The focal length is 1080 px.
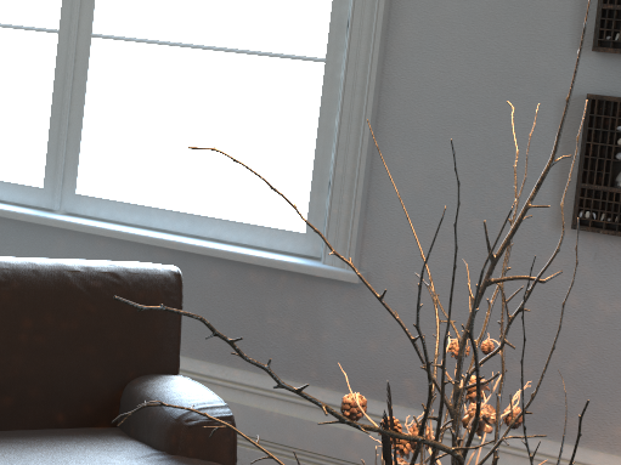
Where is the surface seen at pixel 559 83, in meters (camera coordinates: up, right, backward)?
(0.46, 0.77, -3.26)

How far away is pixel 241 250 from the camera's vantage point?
3.75m

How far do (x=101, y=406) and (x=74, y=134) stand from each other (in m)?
1.41

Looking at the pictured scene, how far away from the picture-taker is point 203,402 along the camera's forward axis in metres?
2.73

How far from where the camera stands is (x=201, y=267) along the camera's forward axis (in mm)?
3885

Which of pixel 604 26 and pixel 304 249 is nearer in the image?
pixel 604 26

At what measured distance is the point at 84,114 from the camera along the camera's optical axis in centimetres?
412

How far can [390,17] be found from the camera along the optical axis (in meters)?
3.50

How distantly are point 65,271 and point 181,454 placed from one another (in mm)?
687

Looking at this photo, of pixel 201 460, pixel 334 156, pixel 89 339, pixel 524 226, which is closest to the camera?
pixel 201 460

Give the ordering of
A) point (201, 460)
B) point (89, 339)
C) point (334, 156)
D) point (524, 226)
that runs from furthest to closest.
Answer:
point (334, 156)
point (524, 226)
point (89, 339)
point (201, 460)

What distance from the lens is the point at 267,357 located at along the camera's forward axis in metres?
3.79

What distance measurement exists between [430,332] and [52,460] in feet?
4.51

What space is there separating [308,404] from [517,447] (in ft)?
2.41

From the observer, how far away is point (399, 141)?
351 centimetres

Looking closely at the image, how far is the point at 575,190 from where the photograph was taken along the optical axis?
3.26m

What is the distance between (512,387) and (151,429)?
1.21 metres

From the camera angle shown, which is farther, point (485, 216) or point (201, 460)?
point (485, 216)

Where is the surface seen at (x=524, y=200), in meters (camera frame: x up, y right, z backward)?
(0.10, 0.67, -3.34)

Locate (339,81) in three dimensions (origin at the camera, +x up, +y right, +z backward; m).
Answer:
(0.51, 0.10, -3.64)

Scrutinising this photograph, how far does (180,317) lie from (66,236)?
114cm

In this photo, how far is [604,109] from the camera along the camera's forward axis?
3137mm
